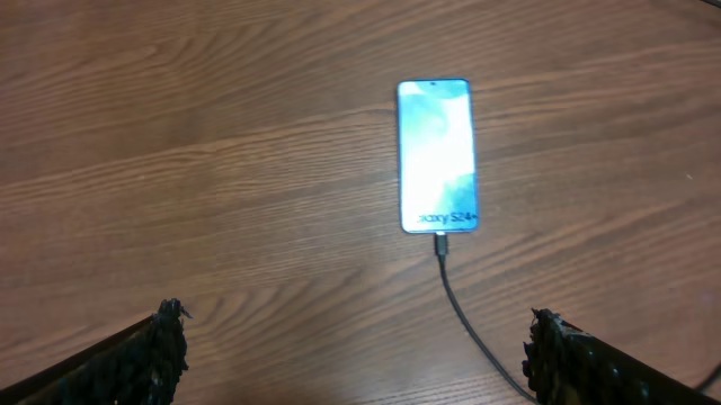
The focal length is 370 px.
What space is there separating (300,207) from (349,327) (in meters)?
0.129

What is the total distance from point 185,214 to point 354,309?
0.198m

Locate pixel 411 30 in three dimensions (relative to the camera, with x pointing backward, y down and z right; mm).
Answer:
(-397, -188, 54)

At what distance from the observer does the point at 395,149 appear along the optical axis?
37.9 cm

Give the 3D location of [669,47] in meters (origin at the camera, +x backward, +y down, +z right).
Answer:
(-0.386, -0.166, 0.328)

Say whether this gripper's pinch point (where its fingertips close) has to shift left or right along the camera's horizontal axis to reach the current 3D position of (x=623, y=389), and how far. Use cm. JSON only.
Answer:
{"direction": "right", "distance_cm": 4.8}

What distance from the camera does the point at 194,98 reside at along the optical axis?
39.2 cm

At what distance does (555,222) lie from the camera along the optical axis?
364 millimetres

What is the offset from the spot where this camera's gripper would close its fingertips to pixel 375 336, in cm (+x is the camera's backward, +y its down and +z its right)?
(-25.8, 9.6, 1.4)

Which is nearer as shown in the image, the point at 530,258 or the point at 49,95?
the point at 530,258

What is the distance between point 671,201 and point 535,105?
16.6 cm

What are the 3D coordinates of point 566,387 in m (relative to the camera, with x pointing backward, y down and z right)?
(-0.082, 0.042, 0.046)

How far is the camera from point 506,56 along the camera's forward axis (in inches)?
15.34

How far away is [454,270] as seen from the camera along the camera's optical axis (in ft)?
1.182

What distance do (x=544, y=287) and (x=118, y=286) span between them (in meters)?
0.424

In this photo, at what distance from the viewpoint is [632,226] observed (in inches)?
14.24

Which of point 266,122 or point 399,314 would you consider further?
point 266,122

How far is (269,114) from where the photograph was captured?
0.388 meters

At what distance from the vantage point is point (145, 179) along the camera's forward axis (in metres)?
0.381

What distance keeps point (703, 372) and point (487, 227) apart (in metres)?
0.239

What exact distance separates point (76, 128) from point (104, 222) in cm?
11.0

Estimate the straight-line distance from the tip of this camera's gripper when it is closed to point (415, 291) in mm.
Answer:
274

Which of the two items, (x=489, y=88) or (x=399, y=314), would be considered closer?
(x=399, y=314)

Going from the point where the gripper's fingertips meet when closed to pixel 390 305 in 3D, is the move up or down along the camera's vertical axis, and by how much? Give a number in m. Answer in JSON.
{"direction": "down", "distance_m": 0.066}

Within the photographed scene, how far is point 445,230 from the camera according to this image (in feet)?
1.175
